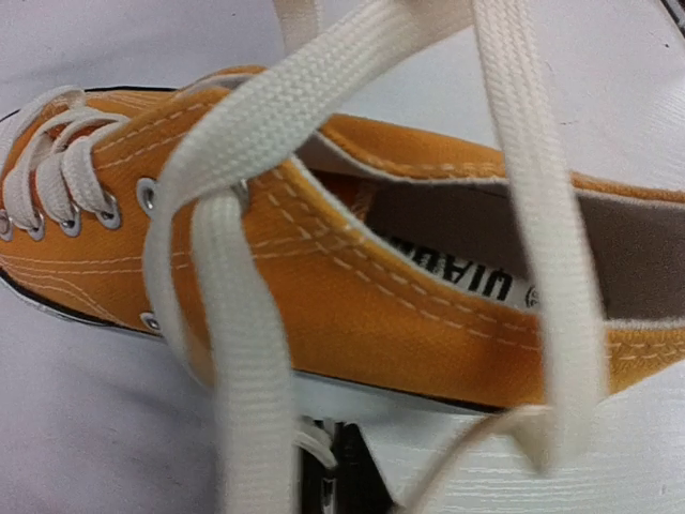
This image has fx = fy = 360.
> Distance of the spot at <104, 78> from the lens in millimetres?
155
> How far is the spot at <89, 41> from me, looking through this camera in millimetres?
171
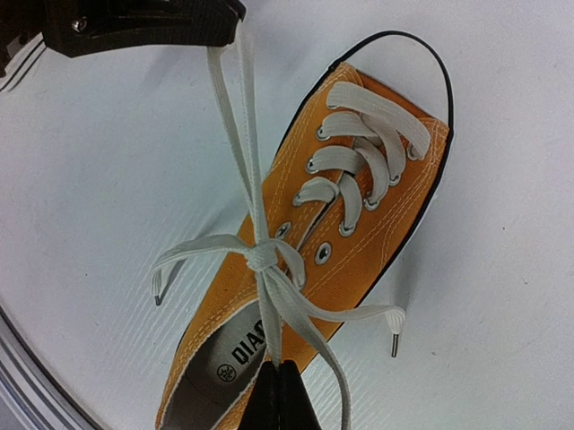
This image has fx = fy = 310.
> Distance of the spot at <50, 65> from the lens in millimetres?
228
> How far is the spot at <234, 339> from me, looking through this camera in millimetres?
126
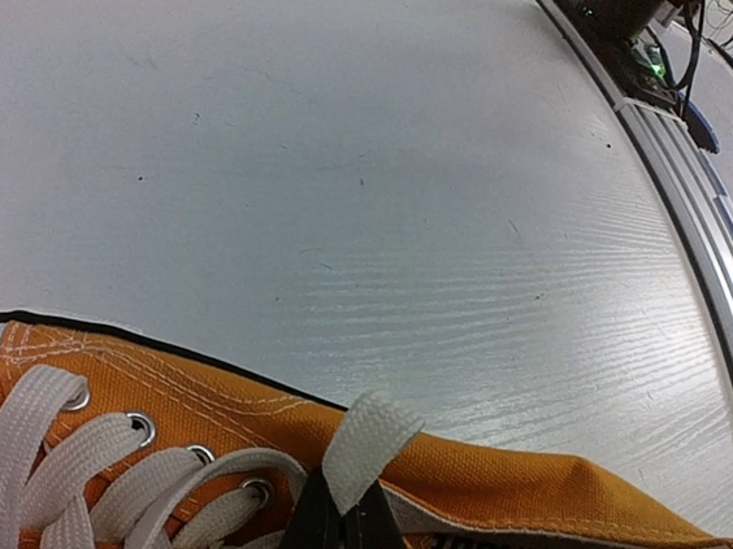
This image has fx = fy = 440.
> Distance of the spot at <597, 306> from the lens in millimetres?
193
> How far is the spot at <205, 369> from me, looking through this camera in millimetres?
101
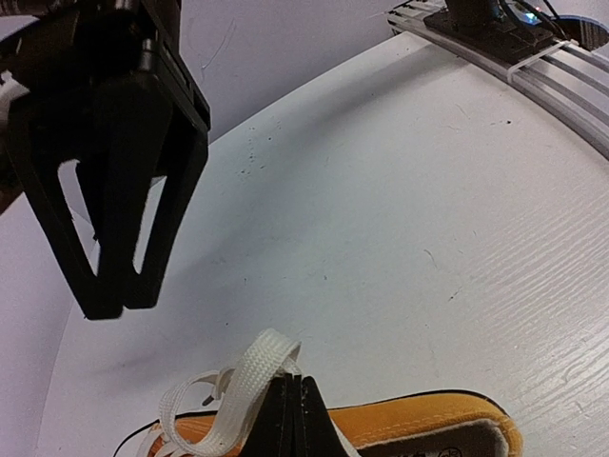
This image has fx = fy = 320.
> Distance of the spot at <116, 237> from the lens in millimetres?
91
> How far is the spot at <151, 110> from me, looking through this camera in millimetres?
84
